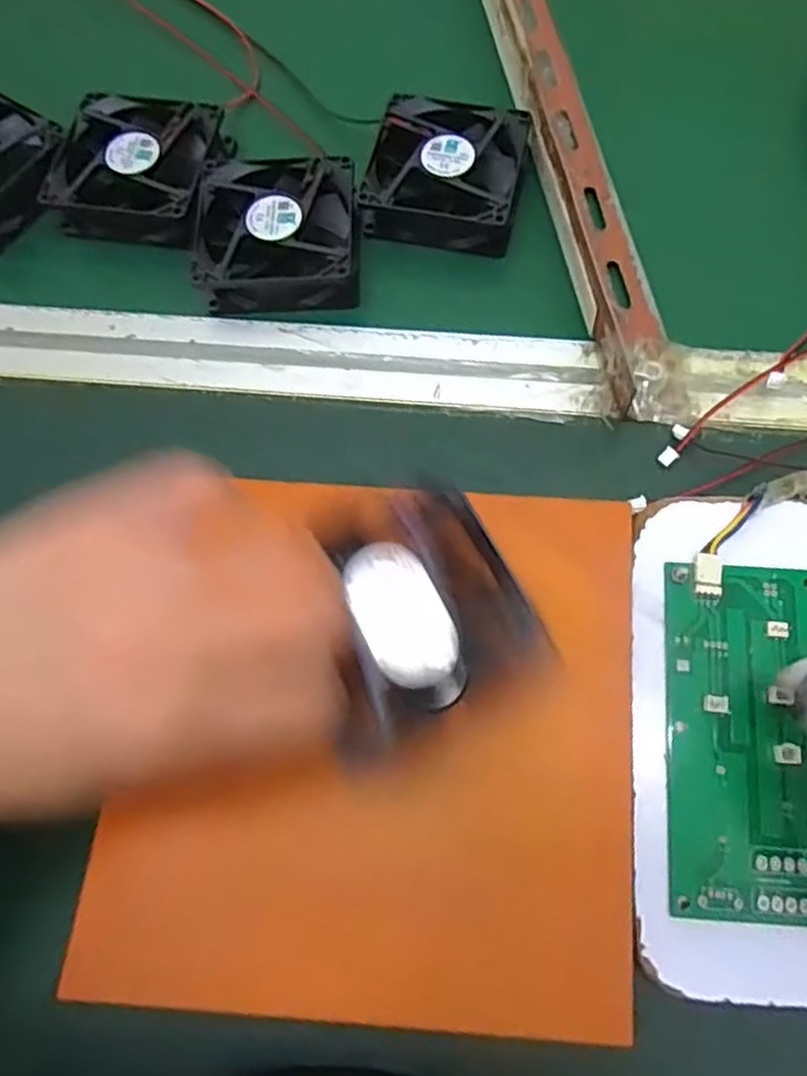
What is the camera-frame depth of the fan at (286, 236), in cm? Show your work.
Edges: (192, 237), (360, 236)
Real size across the line of sight ~ 8.9 cm
Apparent size = sqrt((360 - 192)**2 + (237 - 236)**2) = 168 px
Focal length ~ 720 px
Depth = focal length * real size / apparent size = 720 * 8.9 / 168 = 38.1 cm
